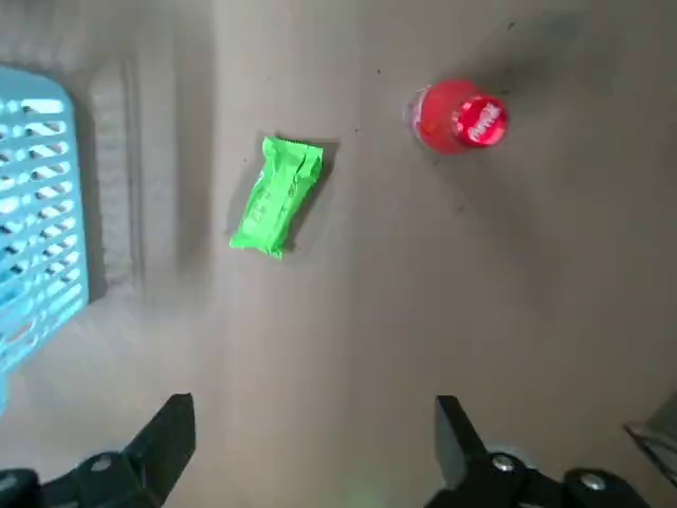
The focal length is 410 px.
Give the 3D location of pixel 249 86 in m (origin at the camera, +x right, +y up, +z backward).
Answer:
(-0.087, 0.163, -0.392)

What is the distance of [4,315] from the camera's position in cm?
33.3

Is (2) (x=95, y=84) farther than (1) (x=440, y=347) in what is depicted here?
No

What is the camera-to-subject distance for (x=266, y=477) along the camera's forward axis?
56.0cm

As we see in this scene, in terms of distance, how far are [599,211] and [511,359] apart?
18.8 cm

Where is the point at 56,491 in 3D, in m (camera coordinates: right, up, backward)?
(-0.066, -0.055, -0.095)

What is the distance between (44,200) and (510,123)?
0.44 meters

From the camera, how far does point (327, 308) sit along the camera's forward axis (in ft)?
1.53

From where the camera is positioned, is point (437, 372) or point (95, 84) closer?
point (95, 84)

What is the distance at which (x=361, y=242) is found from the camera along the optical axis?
43.8 cm

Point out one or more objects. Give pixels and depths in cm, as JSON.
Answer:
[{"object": "red cola bottle", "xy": [460, 118], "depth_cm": 22.3}, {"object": "green snack", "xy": [276, 195], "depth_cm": 39.1}]

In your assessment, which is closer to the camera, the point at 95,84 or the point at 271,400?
the point at 95,84

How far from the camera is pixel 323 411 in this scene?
0.52 m

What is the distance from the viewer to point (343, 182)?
418 millimetres

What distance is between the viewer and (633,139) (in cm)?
38.6

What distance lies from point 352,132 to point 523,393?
0.36 meters

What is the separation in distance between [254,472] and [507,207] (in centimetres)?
47.2

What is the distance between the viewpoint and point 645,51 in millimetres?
361
